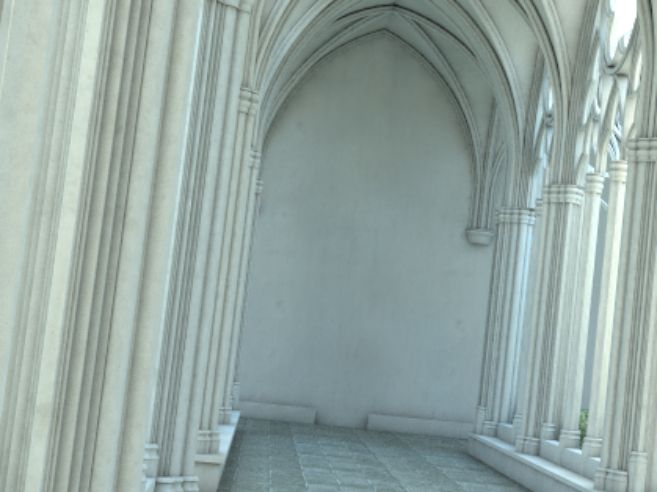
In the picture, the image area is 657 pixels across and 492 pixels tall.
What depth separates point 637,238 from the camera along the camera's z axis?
14382mm

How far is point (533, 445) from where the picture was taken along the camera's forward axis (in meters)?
18.7

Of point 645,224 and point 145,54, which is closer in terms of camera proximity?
point 145,54

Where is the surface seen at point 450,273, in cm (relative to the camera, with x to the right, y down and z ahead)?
(240, 54, 2711)

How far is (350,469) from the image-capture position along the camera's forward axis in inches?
704

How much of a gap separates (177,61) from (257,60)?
13944 mm

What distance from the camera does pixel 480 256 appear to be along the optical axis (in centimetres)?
2715

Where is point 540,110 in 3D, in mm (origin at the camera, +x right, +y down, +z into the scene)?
(3422, -2194, 22257)

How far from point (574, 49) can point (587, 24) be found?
412 mm

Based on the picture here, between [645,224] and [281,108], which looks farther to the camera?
[281,108]

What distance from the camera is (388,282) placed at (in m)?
27.0

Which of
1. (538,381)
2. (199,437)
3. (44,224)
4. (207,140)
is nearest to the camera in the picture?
(44,224)

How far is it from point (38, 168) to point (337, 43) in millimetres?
21439

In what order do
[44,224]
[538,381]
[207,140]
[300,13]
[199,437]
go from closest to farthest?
1. [44,224]
2. [207,140]
3. [199,437]
4. [538,381]
5. [300,13]

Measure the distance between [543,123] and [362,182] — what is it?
608 centimetres

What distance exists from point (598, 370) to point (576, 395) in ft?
4.21

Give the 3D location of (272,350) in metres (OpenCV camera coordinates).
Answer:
(-1.06, 1.99, 26.86)

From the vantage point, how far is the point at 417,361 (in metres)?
27.0

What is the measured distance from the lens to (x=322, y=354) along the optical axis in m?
26.9

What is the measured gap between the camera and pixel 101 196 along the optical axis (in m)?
4.85

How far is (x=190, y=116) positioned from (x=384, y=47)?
18.3m

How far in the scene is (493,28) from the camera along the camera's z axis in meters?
22.0
